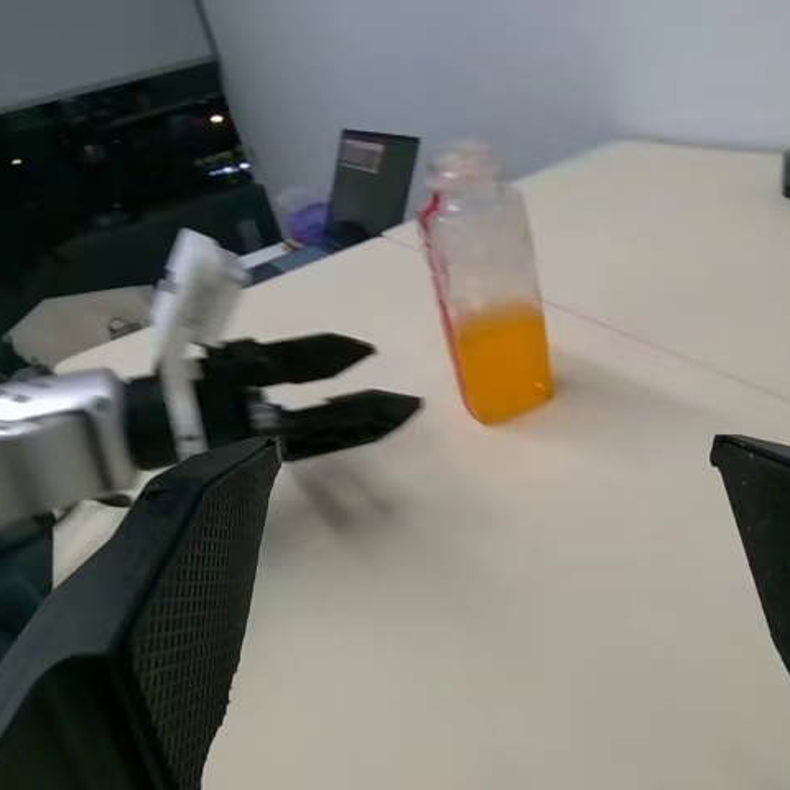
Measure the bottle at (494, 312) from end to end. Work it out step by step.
Physical size ≈ 15.7 cm
Edges: (455, 146), (519, 413)
Size in the image = √((519 − 455)² + (413 − 146)²) = 275 px
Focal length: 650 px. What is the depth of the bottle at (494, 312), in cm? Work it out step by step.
Distance = focal length × physical size / size in the image = 650 × 15.7 / 275 = 37.1 cm
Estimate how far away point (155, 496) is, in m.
0.074
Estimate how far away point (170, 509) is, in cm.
7.1
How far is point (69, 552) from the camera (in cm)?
35.2
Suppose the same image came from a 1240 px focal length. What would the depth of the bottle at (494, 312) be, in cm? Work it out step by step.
Distance = focal length × physical size / size in the image = 1240 × 15.7 / 275 = 70.8 cm
